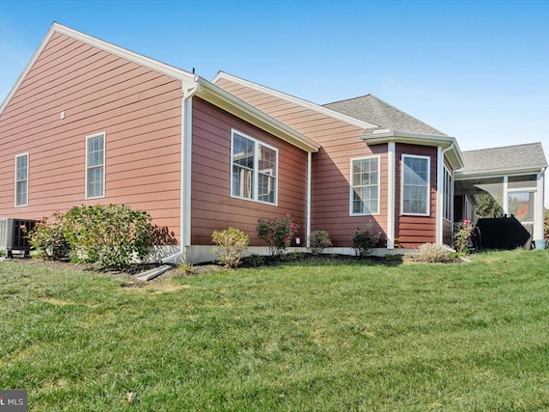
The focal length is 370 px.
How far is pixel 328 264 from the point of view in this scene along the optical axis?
26.7 feet

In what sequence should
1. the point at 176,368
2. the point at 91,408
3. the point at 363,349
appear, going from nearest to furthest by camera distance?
the point at 91,408, the point at 176,368, the point at 363,349

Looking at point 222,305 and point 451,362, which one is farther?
point 222,305

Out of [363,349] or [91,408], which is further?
[363,349]

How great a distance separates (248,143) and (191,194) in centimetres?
244

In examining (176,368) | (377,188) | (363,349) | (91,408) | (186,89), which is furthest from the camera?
(377,188)

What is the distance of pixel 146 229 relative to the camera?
7.09 metres

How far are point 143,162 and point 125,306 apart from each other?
13.4ft

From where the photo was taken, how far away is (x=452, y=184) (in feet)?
43.0

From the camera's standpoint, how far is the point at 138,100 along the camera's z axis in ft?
26.1

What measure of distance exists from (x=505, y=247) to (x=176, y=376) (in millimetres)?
13220

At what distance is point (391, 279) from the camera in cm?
646

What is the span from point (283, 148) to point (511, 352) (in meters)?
7.55

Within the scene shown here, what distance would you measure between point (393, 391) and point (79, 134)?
350 inches

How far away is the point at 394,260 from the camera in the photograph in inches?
364

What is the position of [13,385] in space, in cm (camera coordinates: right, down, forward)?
(-184, 126, 260)

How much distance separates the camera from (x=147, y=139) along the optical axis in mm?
7721

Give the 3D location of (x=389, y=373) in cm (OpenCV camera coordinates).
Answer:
(96, 140, 313)

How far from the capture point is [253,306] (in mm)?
4583

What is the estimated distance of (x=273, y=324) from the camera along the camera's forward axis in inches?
159

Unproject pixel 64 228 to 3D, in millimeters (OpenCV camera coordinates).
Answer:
(-4233, 446, 7460)

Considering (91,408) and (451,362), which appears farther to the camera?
(451,362)

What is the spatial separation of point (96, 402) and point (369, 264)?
22.4 feet
